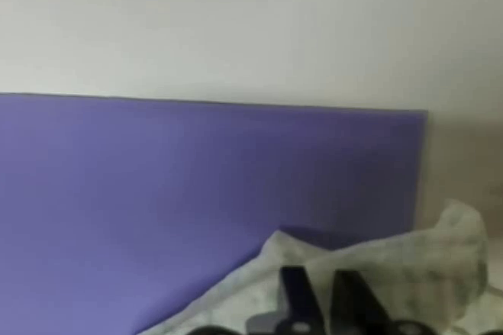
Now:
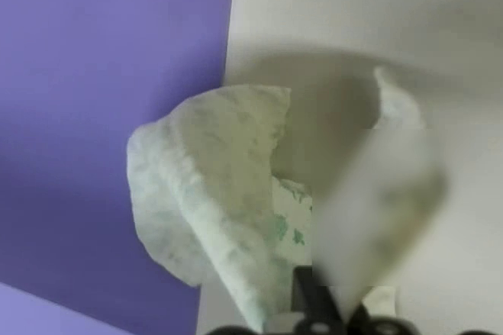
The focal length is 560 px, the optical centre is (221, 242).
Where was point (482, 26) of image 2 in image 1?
out of view
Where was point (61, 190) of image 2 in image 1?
out of view
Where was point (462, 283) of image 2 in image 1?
out of view
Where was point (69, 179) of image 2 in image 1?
out of view
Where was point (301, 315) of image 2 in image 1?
on the gripper
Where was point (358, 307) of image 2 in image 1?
on the gripper
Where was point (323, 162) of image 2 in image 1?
out of view
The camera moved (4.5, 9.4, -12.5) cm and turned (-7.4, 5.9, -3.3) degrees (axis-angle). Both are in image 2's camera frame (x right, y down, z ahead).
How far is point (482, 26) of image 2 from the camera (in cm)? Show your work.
Same point in image 1: out of view, so can't triangulate
Estimated depth ≈ 33.3 cm
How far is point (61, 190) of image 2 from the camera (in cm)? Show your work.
Same point in image 1: out of view, so can't triangulate
Estimated depth ≈ 36.6 cm
